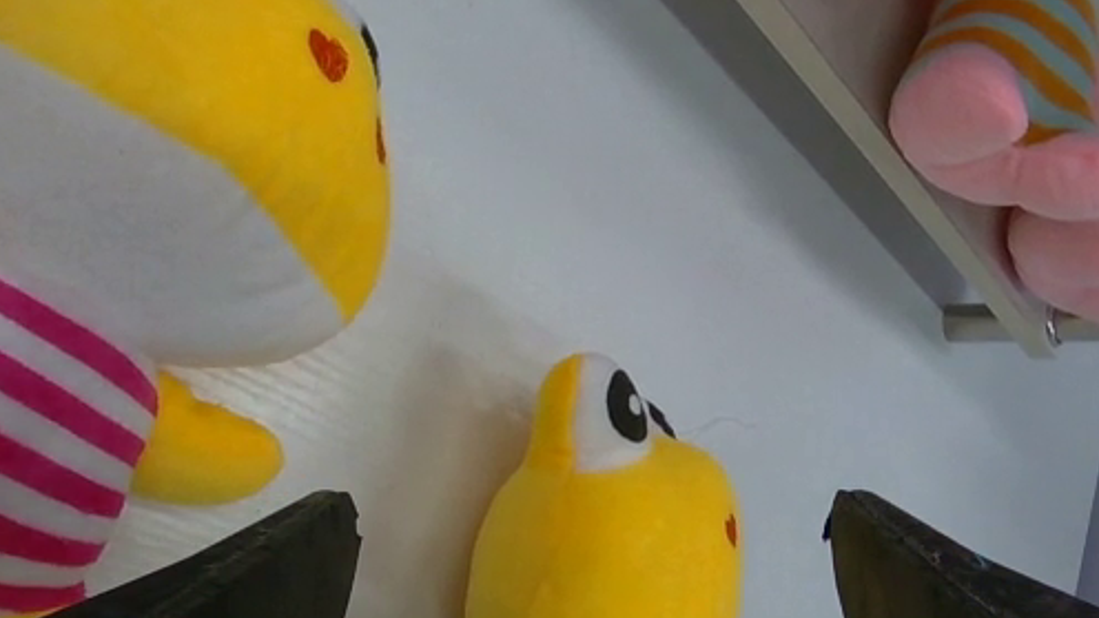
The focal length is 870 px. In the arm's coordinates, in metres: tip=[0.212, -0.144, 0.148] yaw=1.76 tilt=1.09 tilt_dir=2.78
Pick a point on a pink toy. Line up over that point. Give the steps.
Pink toy: pixel (1095, 269)
Spot straight below the gripper: (257, 463)
Offset right in the picture ≈ 0.335 m
Offset up in the picture ≈ 0.075 m
Picture right, in the arm's axes = (cos(yaw), sin(yaw)) = (cos(1.76), sin(1.76)) = (-0.188, 0.982)
Picture up, in the arm's axes = (-sin(yaw), cos(yaw)) = (-0.982, -0.188)
Move = offset right × picture right + offset up × picture up = 0.335 × (-0.188, 0.982) + 0.075 × (-0.982, -0.188) = (-0.137, 0.315) m
New position = tip + move = (0.212, -0.144) + (-0.137, 0.315) = (0.075, 0.171) m
Length of the move = √((-0.137)² + 0.315²) = 0.344 m
Lined up to begin with (within 0.02 m)? 0.344 ≥ 0.02, so no
